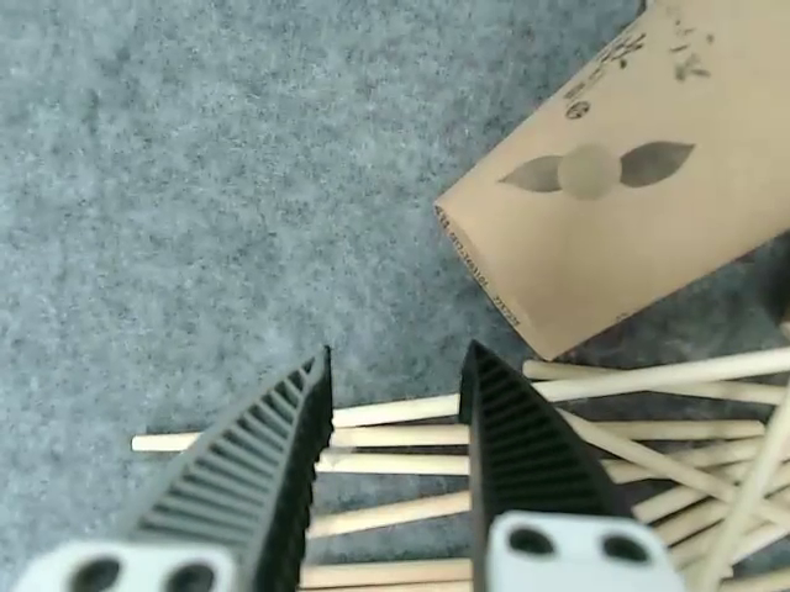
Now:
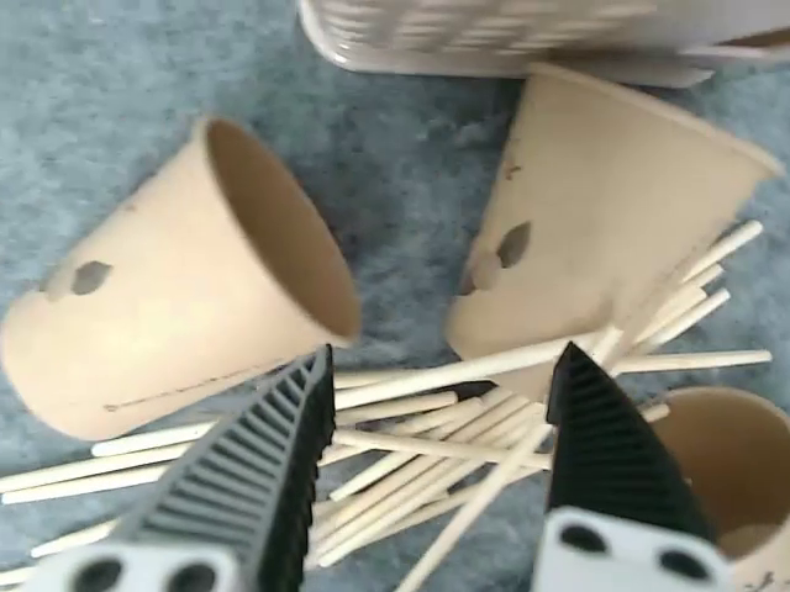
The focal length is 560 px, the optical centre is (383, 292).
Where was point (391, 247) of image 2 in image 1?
hidden
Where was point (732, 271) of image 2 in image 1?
out of view
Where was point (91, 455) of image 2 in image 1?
hidden
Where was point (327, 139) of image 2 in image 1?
hidden
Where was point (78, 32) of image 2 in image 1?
out of view
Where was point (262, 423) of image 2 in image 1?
on the gripper
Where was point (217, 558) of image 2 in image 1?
on the gripper
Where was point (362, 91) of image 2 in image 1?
hidden
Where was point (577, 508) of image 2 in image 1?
on the gripper
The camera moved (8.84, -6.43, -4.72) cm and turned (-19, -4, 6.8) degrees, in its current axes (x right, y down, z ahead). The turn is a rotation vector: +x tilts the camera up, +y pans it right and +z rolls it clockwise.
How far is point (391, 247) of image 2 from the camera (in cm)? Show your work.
In image 1: hidden, so can't triangulate
Estimated depth ≈ 19.0 cm
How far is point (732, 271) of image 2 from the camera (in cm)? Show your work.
In image 1: out of view, so can't triangulate
Estimated depth ≈ 19.1 cm
